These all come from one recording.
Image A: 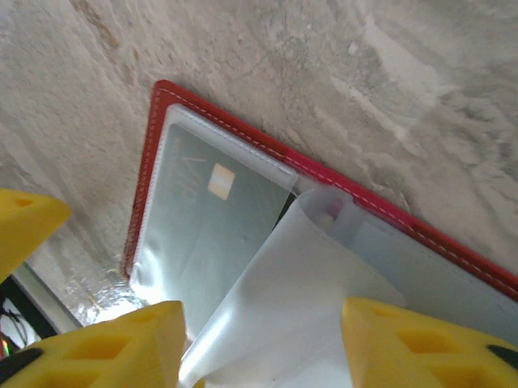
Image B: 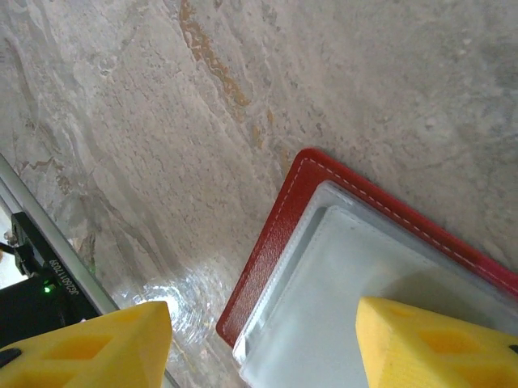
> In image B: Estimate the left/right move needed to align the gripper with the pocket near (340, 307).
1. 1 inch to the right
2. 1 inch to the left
1
